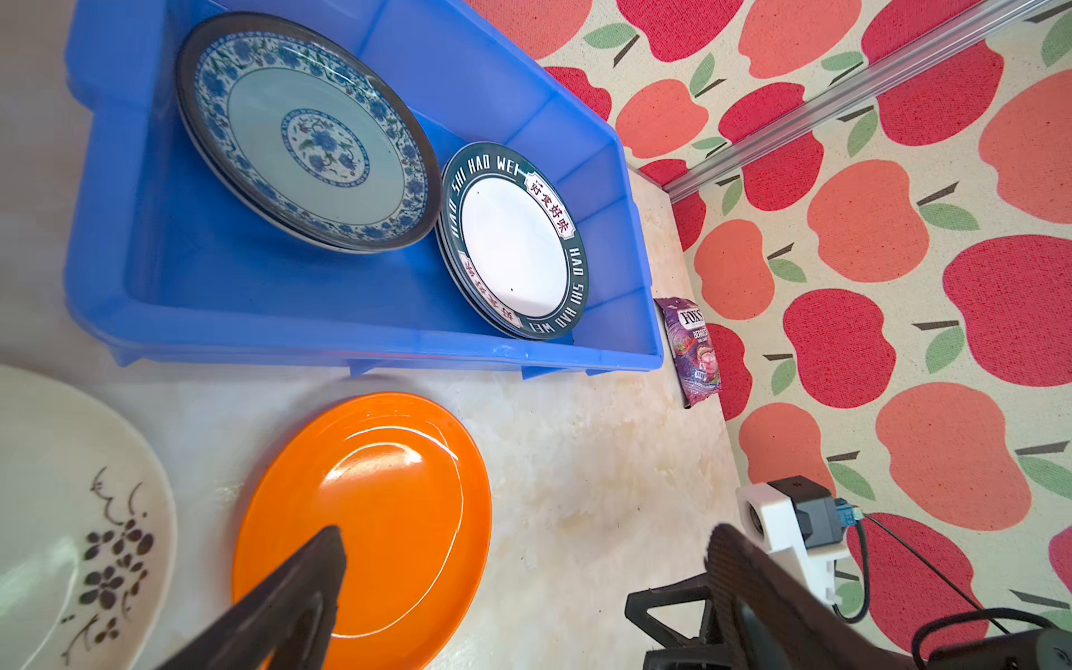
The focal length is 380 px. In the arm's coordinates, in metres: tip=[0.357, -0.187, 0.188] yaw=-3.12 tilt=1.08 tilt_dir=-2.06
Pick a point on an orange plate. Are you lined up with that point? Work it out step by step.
Orange plate: pixel (381, 470)
Going straight down, the gripper lands at: (314, 523)
Error right in the image ≈ 0.033 m
Error up in the image ≈ 0.027 m
Image right, in the arm's axes = (cos(yaw), sin(yaw)) = (cos(-3.12), sin(-3.12)) = (-1.000, -0.022)
Image up, in the arm's axes = (-sin(yaw), cos(yaw)) = (0.022, -1.000)
Move = error right × image right + error up × image up = 0.033 × (-1.000, -0.022) + 0.027 × (0.022, -1.000) = (-0.032, -0.028) m
New position = tip + move = (0.357, -0.187) + (-0.032, -0.028) = (0.325, -0.215) m
Distance to move = √((-0.032)² + (-0.028)²) = 0.043 m
Lined up (within 0.02 m)? 0.043 ≥ 0.02, so no
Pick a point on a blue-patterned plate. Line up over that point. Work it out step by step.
Blue-patterned plate: pixel (307, 133)
Going straight down, the gripper lands at: (314, 523)
Error right in the image ≈ -0.056 m
Error up in the image ≈ 0.211 m
Image right, in the arm's axes = (cos(yaw), sin(yaw)) = (cos(-3.12), sin(-3.12)) = (-1.000, -0.022)
Image up, in the arm's axes = (-sin(yaw), cos(yaw)) = (0.022, -1.000)
Move = error right × image right + error up × image up = -0.056 × (-1.000, -0.022) + 0.211 × (0.022, -1.000) = (0.061, -0.210) m
New position = tip + move = (0.357, -0.187) + (0.061, -0.210) = (0.418, -0.397) m
Distance to move = √(0.061² + (-0.210)²) = 0.219 m
Already lined up (within 0.02 m)? 0.219 ≥ 0.02, so no
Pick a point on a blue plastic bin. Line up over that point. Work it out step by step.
Blue plastic bin: pixel (187, 282)
Going straight down, the gripper lands at: (314, 523)
Error right in the image ≈ -0.086 m
Error up in the image ≈ 0.109 m
Image right, in the arm's axes = (cos(yaw), sin(yaw)) = (cos(-3.12), sin(-3.12)) = (-1.000, -0.022)
Image up, in the arm's axes = (-sin(yaw), cos(yaw)) = (0.022, -1.000)
Move = error right × image right + error up × image up = -0.086 × (-1.000, -0.022) + 0.109 × (0.022, -1.000) = (0.088, -0.107) m
New position = tip + move = (0.357, -0.187) + (0.088, -0.107) = (0.445, -0.294) m
Distance to move = √(0.088² + (-0.107)²) = 0.139 m
Already lined up (within 0.02 m)? 0.139 ≥ 0.02, so no
